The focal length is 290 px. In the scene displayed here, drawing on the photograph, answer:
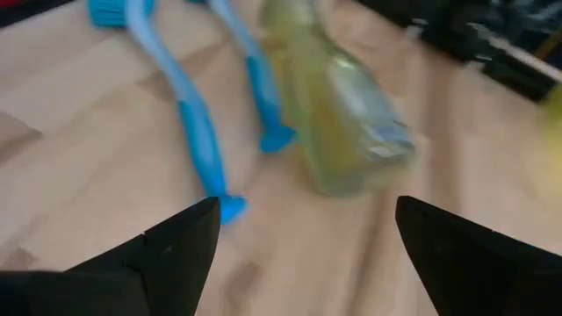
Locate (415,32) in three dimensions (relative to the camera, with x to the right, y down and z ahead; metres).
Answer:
(0.201, -0.195, 0.438)

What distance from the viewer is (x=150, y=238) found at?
70 millimetres

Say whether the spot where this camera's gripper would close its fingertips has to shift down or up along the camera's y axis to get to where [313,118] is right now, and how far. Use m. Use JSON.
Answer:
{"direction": "up", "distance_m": 0.047}

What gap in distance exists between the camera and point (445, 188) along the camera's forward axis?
275 millimetres

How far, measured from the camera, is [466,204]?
0.892 feet

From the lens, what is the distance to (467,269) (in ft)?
0.23

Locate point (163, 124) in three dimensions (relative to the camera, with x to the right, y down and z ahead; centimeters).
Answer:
(-9.3, -2.5, 21.4)

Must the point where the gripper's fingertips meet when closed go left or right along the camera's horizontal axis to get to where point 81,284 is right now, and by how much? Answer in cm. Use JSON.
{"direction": "left", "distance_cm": 4.2}

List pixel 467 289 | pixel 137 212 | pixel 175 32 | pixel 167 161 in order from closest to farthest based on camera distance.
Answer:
pixel 467 289 → pixel 137 212 → pixel 167 161 → pixel 175 32

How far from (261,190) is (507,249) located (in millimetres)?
160

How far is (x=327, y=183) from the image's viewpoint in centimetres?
20.2

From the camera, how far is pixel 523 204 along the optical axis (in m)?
0.30

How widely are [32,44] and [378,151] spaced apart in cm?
27.2

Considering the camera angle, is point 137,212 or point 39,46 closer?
point 137,212

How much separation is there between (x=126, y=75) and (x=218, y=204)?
185 millimetres

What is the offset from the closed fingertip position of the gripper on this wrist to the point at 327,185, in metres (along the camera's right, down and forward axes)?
(0.018, 0.002, 0.095)

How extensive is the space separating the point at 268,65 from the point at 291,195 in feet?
0.40

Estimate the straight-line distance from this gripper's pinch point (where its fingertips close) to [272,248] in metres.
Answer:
0.09

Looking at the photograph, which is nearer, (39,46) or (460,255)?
(460,255)

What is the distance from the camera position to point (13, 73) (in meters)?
0.20

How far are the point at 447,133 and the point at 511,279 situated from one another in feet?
1.01

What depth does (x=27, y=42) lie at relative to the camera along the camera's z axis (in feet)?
0.71

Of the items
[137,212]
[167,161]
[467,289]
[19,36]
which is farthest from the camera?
[19,36]

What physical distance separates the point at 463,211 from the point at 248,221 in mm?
206

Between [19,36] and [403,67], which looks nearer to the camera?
[19,36]

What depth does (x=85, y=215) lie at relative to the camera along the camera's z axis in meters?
0.16

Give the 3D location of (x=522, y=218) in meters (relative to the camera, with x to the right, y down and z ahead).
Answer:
(0.239, 0.062, 0.285)
